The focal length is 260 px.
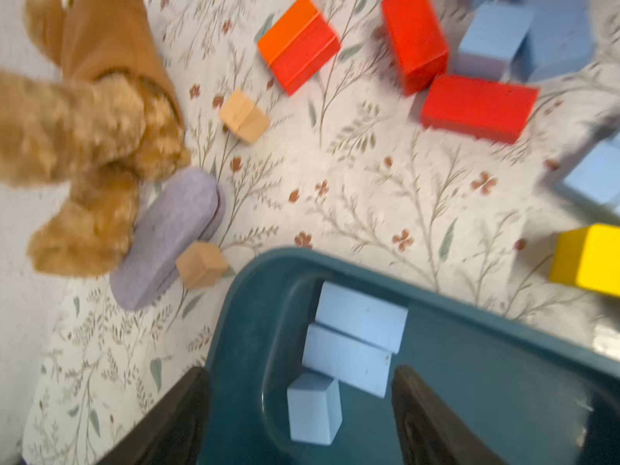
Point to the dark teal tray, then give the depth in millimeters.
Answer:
(496, 362), 158 millimeters

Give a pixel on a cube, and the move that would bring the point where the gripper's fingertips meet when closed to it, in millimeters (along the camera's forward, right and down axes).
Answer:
(313,408), offset (71, 3, 55)

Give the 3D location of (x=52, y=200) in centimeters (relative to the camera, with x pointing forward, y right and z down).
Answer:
(33.3, -33.4, -4.0)

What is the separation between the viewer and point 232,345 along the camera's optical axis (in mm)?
176

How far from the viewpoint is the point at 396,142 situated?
0.630 feet

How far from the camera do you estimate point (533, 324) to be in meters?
0.153

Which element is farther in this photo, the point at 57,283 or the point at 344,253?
the point at 57,283

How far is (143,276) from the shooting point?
0.235 metres

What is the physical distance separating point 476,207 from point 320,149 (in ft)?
0.395

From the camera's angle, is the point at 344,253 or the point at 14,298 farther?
the point at 14,298

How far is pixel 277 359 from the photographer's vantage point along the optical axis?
0.215m

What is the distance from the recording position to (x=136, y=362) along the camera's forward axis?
0.284m

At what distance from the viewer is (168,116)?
22.3 cm

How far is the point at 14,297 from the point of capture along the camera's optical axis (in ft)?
1.054

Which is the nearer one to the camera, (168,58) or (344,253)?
(344,253)

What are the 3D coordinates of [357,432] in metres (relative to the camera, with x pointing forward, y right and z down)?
(0.185, 0.033, 0.132)

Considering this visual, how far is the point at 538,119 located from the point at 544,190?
0.042 m

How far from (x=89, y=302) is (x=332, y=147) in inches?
13.86

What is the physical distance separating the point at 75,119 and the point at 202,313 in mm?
173
